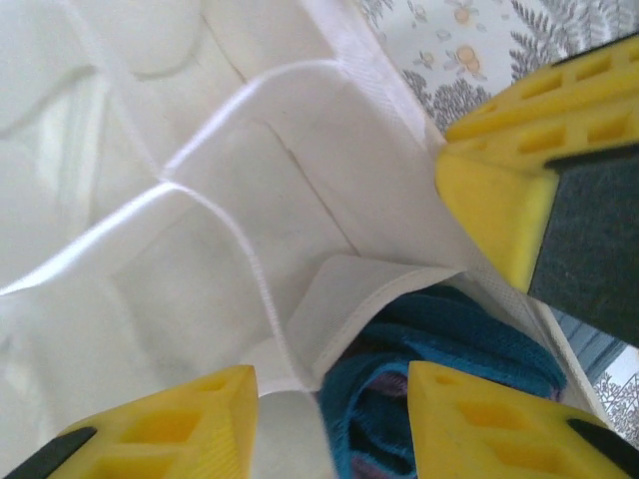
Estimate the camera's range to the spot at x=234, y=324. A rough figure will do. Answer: 20 centimetres
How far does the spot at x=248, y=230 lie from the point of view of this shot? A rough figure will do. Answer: 21 centimetres
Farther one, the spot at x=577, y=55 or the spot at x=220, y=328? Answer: the spot at x=220, y=328
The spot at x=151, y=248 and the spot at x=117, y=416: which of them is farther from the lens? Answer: the spot at x=151, y=248
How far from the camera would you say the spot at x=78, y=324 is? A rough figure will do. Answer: 19 centimetres
